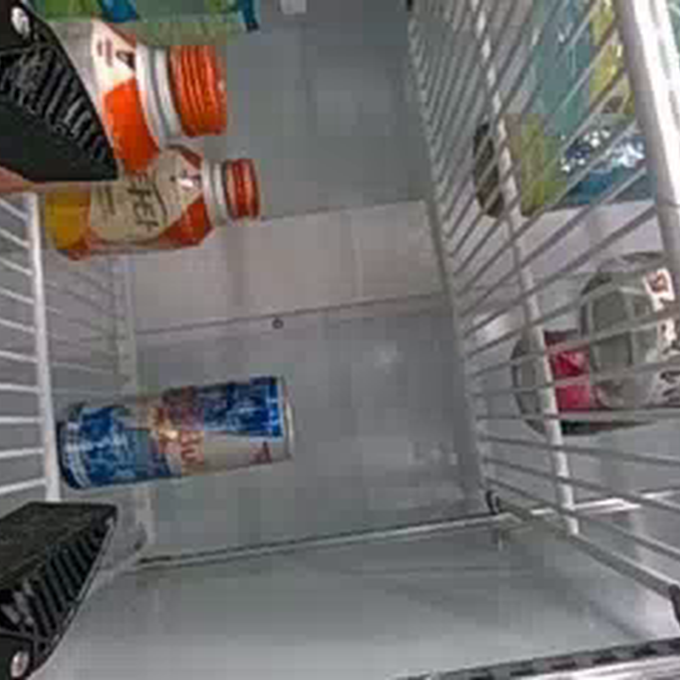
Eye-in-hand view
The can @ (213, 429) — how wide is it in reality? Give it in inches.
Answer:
1.9 inches
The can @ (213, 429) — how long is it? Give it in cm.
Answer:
13.0 centimetres
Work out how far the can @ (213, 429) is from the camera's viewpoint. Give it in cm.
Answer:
34.4 centimetres
